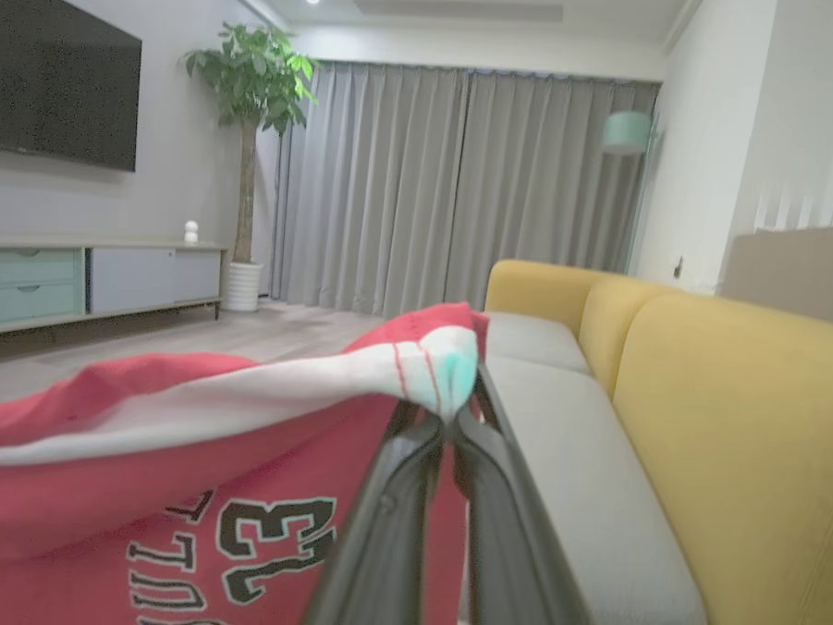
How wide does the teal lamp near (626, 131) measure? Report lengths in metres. 0.27 m
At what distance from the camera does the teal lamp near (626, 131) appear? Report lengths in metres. 2.75 m
